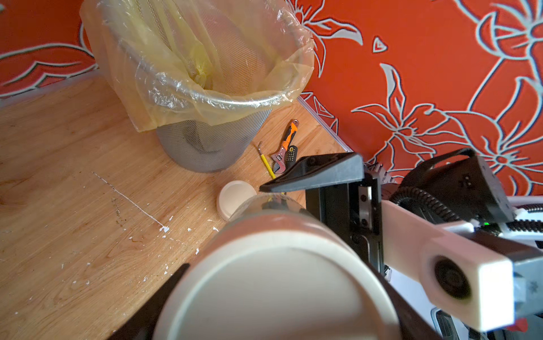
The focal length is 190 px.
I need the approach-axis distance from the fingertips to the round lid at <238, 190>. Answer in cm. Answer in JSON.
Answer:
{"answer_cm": 26.7}
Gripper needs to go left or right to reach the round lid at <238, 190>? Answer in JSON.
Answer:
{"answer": "left"}
